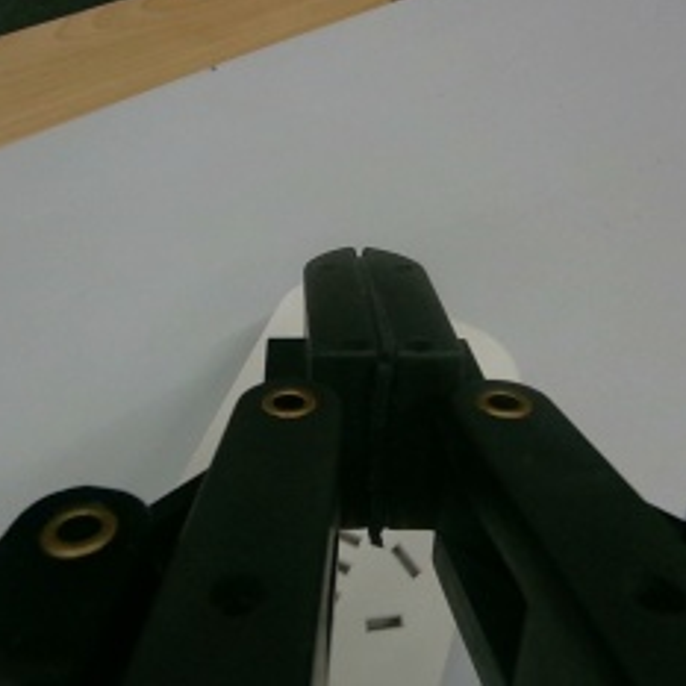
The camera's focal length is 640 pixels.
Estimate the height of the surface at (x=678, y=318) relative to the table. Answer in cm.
about 0.0 cm

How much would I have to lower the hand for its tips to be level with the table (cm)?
about 8.5 cm

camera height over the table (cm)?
about 17.2 cm

